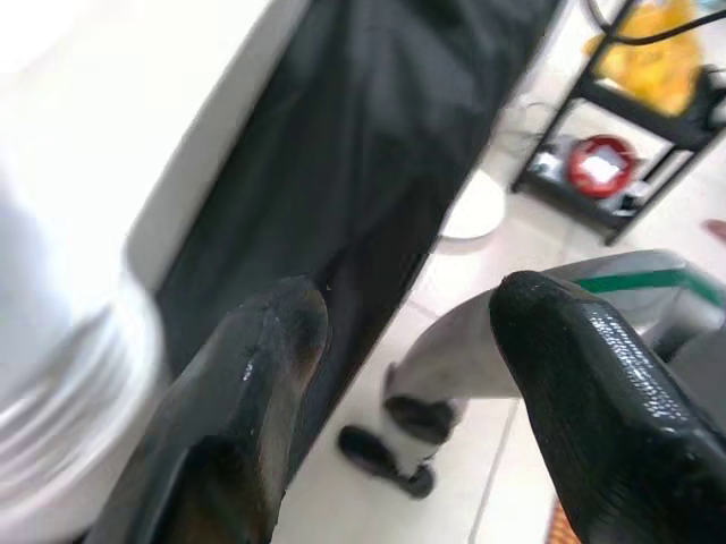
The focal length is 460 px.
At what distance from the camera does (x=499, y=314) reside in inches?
3.64

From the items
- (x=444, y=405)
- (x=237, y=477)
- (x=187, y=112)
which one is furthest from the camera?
(x=444, y=405)

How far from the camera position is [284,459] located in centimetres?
7.4

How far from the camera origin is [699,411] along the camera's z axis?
0.058 metres

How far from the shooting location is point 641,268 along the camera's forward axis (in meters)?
0.294

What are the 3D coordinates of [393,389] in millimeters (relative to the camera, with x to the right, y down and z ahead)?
(31, 146, 559)

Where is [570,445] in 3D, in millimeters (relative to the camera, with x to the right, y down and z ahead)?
(31, 27, 70)

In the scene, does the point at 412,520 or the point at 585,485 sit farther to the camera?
the point at 412,520

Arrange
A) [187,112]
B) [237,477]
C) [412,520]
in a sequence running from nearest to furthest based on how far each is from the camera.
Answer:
[237,477] < [187,112] < [412,520]

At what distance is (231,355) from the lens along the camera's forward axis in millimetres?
67

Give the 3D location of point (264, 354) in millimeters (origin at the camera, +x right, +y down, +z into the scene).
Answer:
(-15, 13, 68)

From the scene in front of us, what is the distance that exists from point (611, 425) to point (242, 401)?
0.162ft

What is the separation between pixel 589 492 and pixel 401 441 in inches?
22.26

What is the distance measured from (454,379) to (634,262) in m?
0.196

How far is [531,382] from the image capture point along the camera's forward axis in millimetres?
85

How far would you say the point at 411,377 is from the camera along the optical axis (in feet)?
1.677

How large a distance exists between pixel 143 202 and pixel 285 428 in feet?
0.325

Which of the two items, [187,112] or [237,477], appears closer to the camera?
[237,477]

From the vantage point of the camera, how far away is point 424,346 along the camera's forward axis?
48.1 cm

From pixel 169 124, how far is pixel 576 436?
153 millimetres

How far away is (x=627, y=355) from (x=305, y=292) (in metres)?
0.056

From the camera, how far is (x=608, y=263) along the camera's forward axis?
31.8 centimetres

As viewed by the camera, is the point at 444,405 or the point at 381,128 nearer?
the point at 381,128
